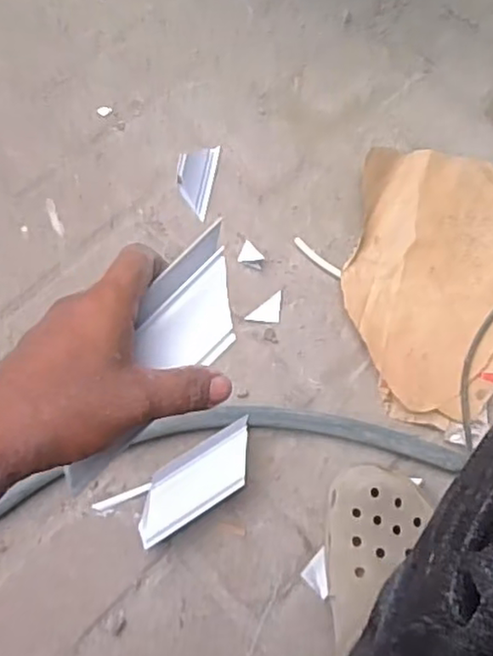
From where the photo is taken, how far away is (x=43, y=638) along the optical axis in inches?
26.24

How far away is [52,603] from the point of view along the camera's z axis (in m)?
0.68

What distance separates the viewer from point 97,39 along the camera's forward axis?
0.87 m

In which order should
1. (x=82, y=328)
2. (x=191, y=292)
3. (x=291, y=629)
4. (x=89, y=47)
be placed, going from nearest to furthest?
(x=82, y=328)
(x=191, y=292)
(x=291, y=629)
(x=89, y=47)

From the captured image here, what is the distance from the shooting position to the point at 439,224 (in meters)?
0.75

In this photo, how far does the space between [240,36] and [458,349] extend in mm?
514

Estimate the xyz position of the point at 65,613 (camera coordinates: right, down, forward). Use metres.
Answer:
(-0.177, 0.275, 0.673)

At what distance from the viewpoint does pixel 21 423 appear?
0.31 meters

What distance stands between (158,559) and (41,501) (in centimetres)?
13.6

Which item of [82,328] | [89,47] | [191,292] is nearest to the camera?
[82,328]

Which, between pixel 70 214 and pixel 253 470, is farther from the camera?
pixel 70 214

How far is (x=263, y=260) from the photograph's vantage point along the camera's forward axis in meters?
0.77

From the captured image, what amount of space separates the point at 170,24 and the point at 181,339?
65.7 cm

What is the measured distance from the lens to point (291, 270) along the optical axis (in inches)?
30.06

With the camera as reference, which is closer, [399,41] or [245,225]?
[245,225]

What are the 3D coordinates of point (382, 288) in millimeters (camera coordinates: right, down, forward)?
(154, -45, 735)

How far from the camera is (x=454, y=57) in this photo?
864 millimetres

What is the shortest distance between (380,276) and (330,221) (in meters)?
0.09

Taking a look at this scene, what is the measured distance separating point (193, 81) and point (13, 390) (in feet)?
2.12

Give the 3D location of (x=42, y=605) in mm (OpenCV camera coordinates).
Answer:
(-200, 269, 675)

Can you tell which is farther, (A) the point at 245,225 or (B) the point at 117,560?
(A) the point at 245,225

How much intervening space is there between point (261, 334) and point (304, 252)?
4.32 inches

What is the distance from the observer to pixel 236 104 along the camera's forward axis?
0.84 metres
